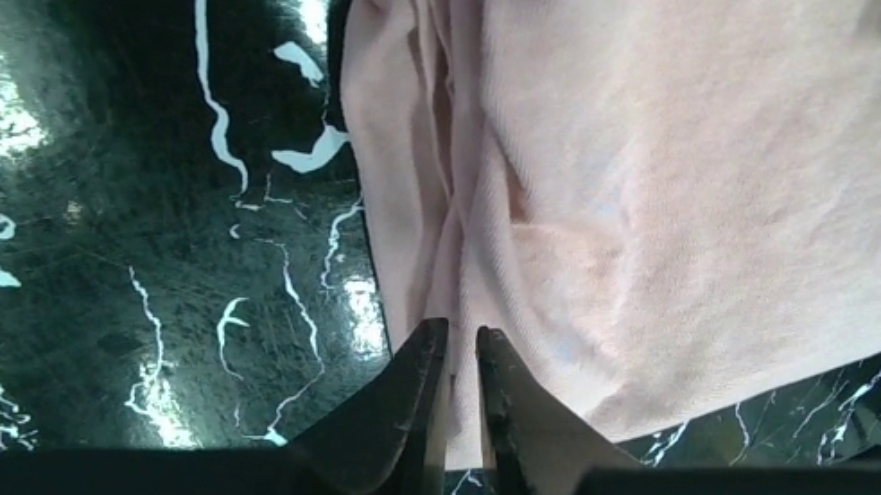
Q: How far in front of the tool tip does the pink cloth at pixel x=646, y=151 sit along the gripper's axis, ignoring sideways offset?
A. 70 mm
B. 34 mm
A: B
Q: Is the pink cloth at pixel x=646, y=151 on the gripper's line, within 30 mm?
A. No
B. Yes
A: A
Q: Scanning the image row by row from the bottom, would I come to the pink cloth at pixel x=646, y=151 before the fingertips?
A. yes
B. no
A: B
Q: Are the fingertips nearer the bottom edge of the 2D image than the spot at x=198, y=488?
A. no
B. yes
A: A
